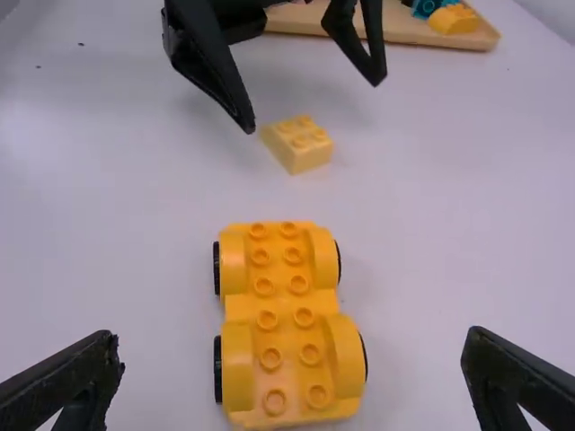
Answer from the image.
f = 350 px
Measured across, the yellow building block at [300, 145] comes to 4.0 centimetres.
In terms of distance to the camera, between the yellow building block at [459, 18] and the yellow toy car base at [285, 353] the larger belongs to the yellow building block.
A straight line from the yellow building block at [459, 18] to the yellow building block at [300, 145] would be 33.2 centimetres long.
